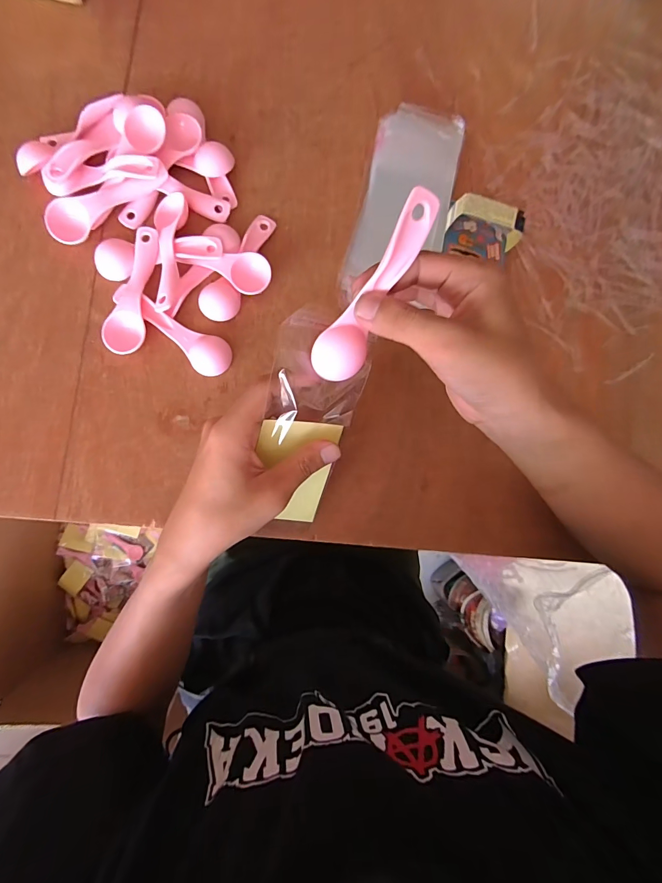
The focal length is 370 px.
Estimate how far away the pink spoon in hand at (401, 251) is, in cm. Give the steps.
Opposite edges: (423, 187), (325, 379)
Real size across the line of sight: about 12.5 cm
Size in the image = sqrt((423 - 325)^2 + (379 - 187)^2) = 216 px
Distance = focal length * real size / size in the image = 370 * 12.5 / 216 = 21.4 cm
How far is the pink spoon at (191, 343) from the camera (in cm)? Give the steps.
Opposite edges: (141, 312), (231, 363)
Real size across the line of sight: about 9.0 cm
Size in the image = sqrt((231 - 141)^2 + (363 - 312)^2) = 103 px
Distance = focal length * real size / size in the image = 370 * 9.0 / 103 = 32.3 cm
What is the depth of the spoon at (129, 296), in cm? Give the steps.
Opposite edges: (139, 227), (120, 354)
Real size across the line of sight: about 11.2 cm
Size in the image = sqrt((139 - 120)^2 + (354 - 227)^2) = 128 px
Distance = focal length * real size / size in the image = 370 * 11.2 / 128 = 32.4 cm
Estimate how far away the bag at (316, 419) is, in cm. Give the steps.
Opposite edges: (325, 316), (284, 521)
Real size across the line of sight: about 15.2 cm
Size in the image = sqrt((325 - 284)^2 + (521 - 316)^2) = 209 px
Distance = focal length * real size / size in the image = 370 * 15.2 / 209 = 26.9 cm
